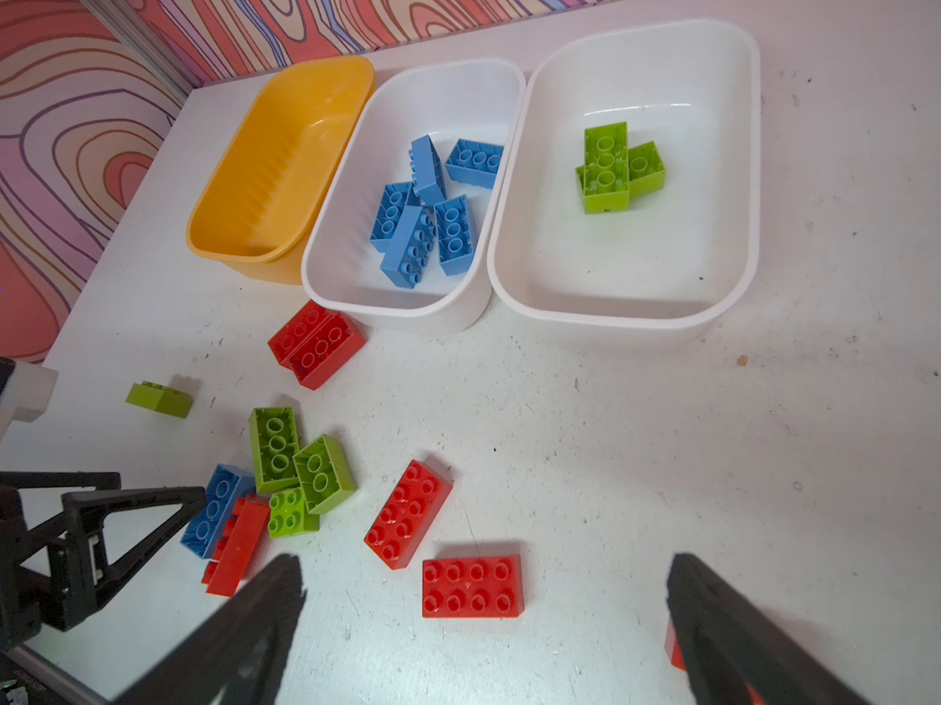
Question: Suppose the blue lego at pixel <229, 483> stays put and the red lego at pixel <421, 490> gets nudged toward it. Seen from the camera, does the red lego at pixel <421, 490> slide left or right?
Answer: left

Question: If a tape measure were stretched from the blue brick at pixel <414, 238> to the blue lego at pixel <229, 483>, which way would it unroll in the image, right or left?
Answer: left

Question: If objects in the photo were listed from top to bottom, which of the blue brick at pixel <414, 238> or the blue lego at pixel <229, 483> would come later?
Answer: the blue lego

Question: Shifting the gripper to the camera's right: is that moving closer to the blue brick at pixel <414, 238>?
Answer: no

